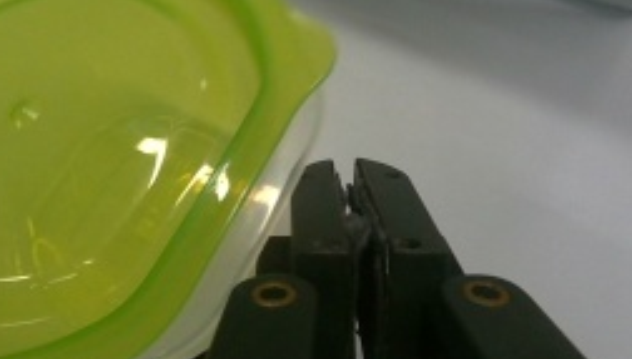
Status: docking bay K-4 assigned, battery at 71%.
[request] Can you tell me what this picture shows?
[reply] Your dark gripper jaws are beside a clear plastic container with a translucent green lid, on a pale, plain surface.
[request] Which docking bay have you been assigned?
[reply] I have been assigned docking bay K-4.
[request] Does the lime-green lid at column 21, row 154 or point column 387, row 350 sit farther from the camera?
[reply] the lime-green lid at column 21, row 154
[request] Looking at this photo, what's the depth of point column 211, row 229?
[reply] 5.6 inches
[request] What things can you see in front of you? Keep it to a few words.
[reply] Lidded plastic container, gripper fingers, pale surface
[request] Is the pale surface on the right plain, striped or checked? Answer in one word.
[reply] Plain
